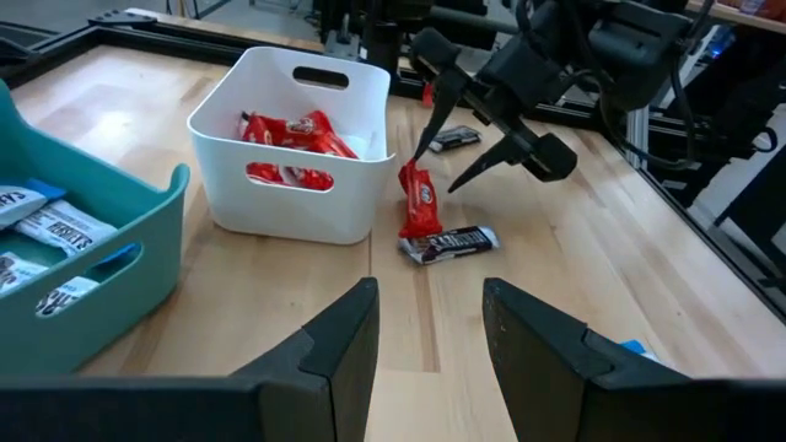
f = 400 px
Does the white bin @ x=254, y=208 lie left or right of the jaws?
For the white bin @ x=254, y=208, it's left.
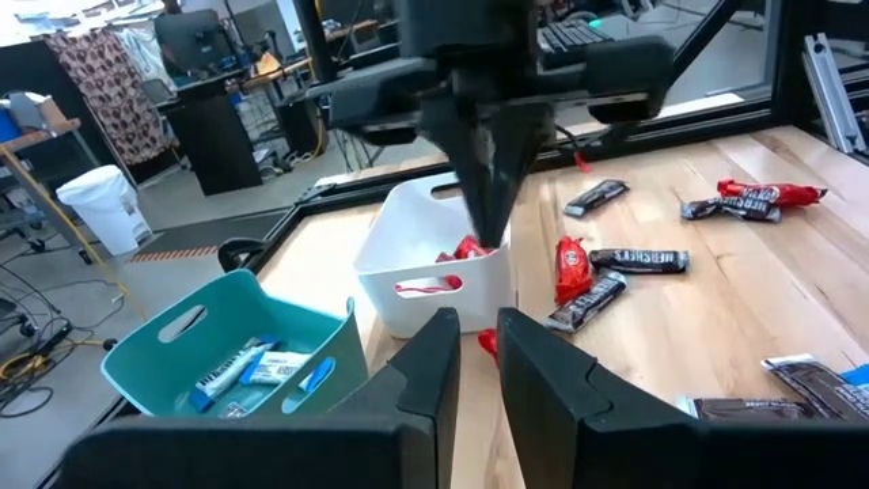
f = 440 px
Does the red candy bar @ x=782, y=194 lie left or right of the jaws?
For the red candy bar @ x=782, y=194, it's right.
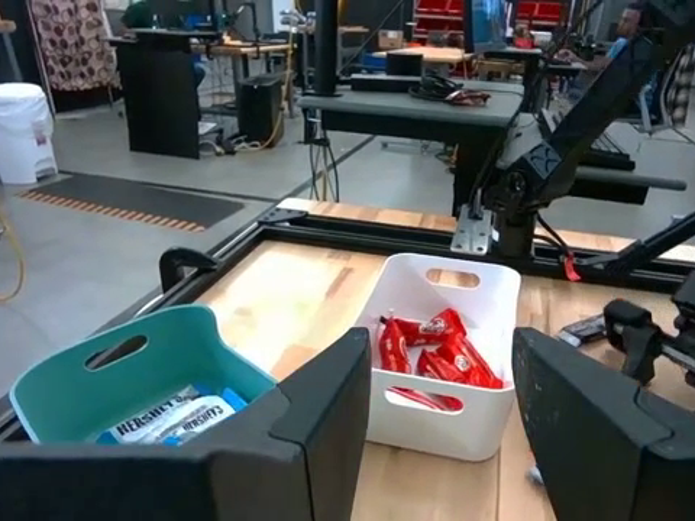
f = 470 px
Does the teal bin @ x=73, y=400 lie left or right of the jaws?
For the teal bin @ x=73, y=400, it's left.
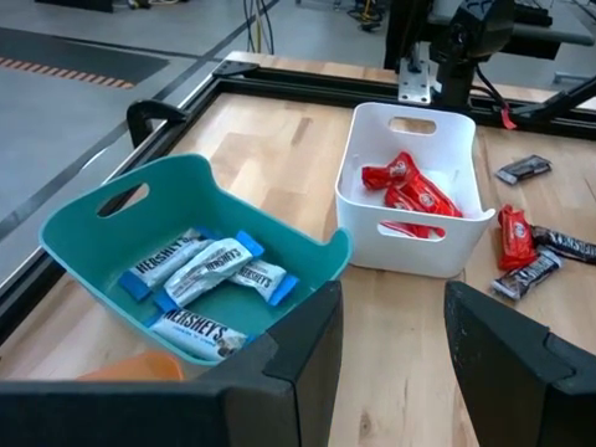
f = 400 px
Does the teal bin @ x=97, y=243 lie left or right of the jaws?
For the teal bin @ x=97, y=243, it's left.
